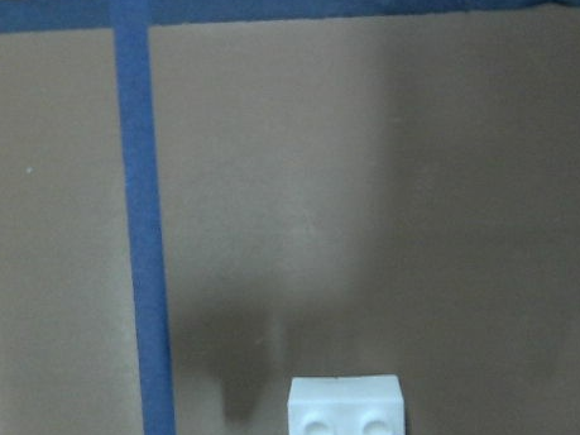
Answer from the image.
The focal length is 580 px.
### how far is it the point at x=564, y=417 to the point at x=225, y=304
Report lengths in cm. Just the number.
10.5

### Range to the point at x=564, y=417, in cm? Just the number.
16.5

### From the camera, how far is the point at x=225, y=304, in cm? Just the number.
17.1

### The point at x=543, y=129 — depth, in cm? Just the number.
15.9

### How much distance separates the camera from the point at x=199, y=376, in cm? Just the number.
17.4

